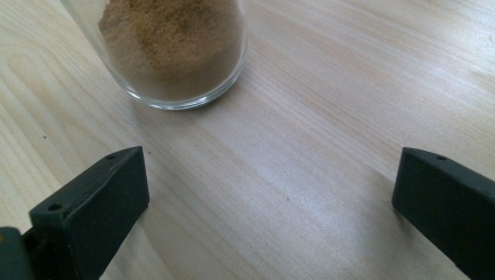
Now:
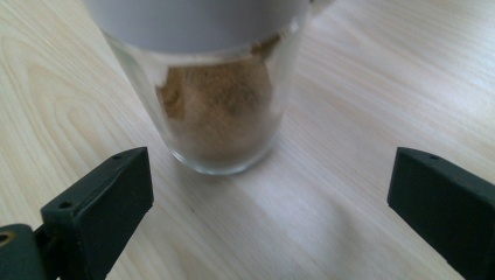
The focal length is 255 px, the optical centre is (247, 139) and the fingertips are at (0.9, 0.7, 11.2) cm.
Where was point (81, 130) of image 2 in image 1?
[22, 76]
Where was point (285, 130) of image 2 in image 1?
[254, 66]
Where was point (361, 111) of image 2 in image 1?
[339, 45]
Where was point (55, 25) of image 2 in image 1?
out of view
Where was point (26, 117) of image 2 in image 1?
out of view
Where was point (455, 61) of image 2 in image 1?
out of view
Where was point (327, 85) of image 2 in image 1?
[301, 21]
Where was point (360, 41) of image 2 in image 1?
out of view
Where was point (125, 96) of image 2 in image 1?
[76, 41]
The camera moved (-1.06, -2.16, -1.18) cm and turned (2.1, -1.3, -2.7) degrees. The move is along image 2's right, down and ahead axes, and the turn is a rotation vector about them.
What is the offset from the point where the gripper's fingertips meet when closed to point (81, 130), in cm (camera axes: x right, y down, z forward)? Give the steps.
Same point in image 1: (22, 76)
Lens distortion: small
Corrected for the turn = (22, 76) rotated by (-2.1, 1.3, 2.7) degrees = (37, 77)
Disparity in y = 77 - 130 = -53 px
Pixels from centre = 77 - 139 = -62 px
Depth = (focal length * move down - pixels from centre * move ahead) / disparity = (255 * (-2.16) - (-62) * (-1.18)) / (-53) = (-550.8 - 73.16) / (-53) = -623.96 / (-53) = 11.8 cm
Right of the camera = (x - centre x) * depth / focal length = (81 - 247) * 11.8 / 255 = -7.7 cm
Down from the camera = (y - centre y) * depth / focal length = (130 - 139) * 11.8 / 255 = -0.4 cm
Offset = (right, down, depth) - fingertips = (-7.7, -0.4, 11.8) - (0.9, 0.7, 11.2) = (-8.6, -1.1, 0.6) cm
Between the fingers? no
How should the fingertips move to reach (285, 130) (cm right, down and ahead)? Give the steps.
Same point in image 1: (254, 66)
Lens distortion: small
Corrected for the turn = (254, 66) rotated by (-2.1, 1.3, 2.7) degrees = (263, 76)
Disparity in y = 76 - 130 = -54 px
Pixels from centre = 76 - 139 = -63 px
Depth = (focal length * move down - pixels from centre * move ahead) / disparity = (255 * (-2.16) - (-63) * (-1.18)) / (-54) = (-550.8 - 74.34) / (-54) = -625.14 / (-54) = 11.6 cm
Right of the camera = (x - centre x) * depth / focal length = (285 - 247) * 11.6 / 255 = 1.7 cm
Down from the camera = (y - centre y) * depth / focal length = (130 - 139) * 11.6 / 255 = -0.4 cm
Offset = (right, down, depth) - fingertips = (1.7, -0.4, 11.6) - (0.9, 0.7, 11.2) = (0.8, -1.1, 0.4) cm
Between the fingers? maybe
